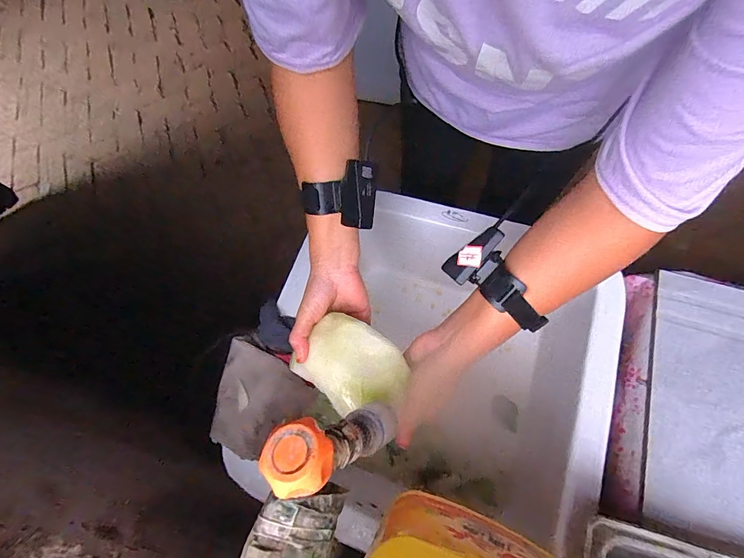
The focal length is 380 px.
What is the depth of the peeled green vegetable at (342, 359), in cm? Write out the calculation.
Edges: (313, 328), (395, 404)
True size ≈ 12.8 cm
Size in pixels = √((395 - 313)² + (404 - 328)²) = 112 px
Distance from the camera = focal length × true size / size in pixels = 380 × 12.8 / 112 = 43.4 cm
